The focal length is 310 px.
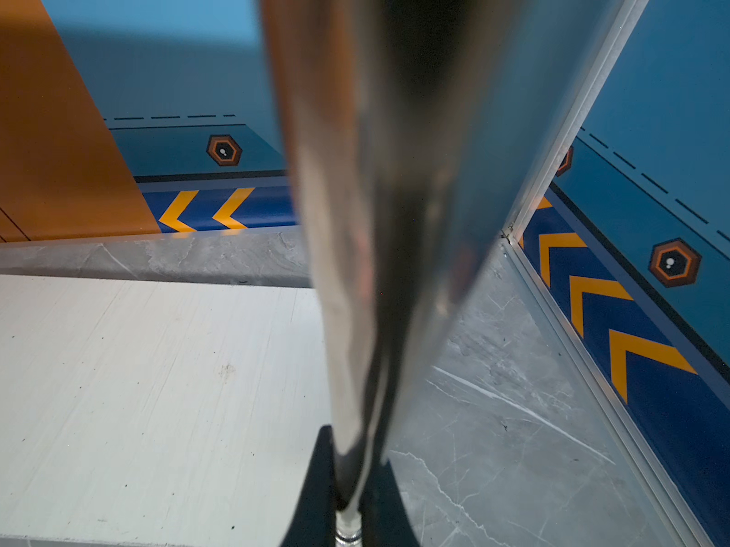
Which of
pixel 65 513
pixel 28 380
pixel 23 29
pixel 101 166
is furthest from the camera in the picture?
pixel 101 166

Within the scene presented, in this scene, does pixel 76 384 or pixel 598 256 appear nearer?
pixel 76 384

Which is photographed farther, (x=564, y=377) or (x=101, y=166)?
(x=101, y=166)

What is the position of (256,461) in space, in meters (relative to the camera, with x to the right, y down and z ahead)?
(-0.077, 0.124, 0.216)

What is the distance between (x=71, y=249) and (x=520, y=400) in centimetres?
62.0

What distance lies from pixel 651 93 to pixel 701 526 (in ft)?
1.312

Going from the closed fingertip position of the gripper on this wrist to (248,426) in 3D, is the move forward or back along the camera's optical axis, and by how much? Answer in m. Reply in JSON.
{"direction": "forward", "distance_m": 0.133}

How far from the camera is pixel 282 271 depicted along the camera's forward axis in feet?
1.395

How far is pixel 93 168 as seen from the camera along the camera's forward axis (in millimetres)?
398

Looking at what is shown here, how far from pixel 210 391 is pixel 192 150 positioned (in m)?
0.315

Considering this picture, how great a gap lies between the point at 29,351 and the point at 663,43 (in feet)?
2.138

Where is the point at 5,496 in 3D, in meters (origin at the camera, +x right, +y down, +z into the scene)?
(-0.236, 0.137, 0.192)

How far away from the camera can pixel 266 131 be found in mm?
402

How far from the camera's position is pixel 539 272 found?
510mm

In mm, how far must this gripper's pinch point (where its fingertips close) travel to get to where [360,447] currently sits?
14

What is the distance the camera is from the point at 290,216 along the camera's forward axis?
0.503 meters

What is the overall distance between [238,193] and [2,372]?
0.310 m

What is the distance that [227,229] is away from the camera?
49.6 cm

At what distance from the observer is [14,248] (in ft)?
1.384

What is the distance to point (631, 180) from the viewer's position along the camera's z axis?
35.8 cm

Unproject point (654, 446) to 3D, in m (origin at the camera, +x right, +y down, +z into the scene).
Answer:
(0.313, 0.176, 0.357)

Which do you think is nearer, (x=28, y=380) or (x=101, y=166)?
(x=28, y=380)

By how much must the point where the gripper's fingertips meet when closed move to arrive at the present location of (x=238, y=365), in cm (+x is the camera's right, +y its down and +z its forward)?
(-10.1, 2.5, 16.0)

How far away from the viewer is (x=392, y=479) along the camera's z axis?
0.242ft

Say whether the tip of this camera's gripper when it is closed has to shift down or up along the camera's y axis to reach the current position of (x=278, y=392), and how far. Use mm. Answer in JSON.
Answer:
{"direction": "down", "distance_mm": 41}

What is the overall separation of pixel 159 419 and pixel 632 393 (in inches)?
19.21

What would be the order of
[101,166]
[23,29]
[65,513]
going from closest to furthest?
[65,513] < [23,29] < [101,166]
